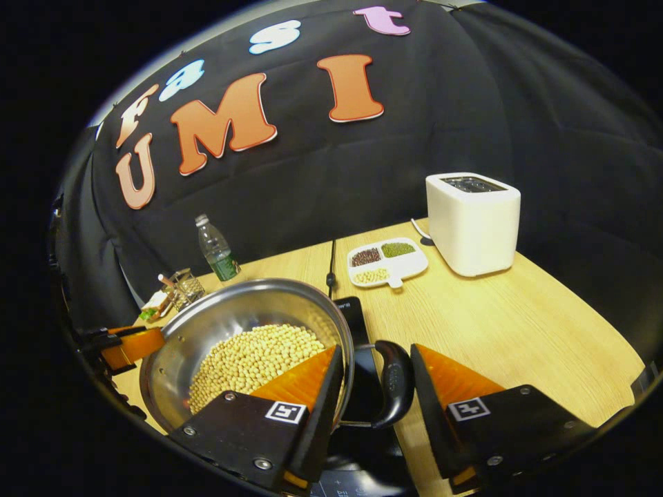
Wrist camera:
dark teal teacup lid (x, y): not in frame
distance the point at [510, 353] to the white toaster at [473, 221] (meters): 0.229
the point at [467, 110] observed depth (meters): 0.525
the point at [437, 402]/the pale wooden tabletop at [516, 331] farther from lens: pale wooden tabletop at [516, 331]
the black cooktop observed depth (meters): 0.192
